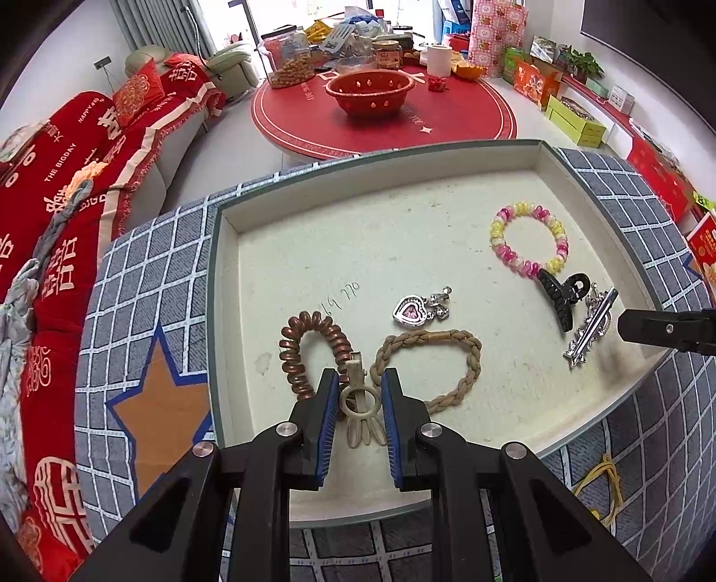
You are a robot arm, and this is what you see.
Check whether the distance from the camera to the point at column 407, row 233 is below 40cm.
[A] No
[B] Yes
[B]
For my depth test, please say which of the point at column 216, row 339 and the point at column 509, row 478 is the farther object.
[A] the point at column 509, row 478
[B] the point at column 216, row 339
[B]
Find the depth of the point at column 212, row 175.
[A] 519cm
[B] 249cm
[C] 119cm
[C]
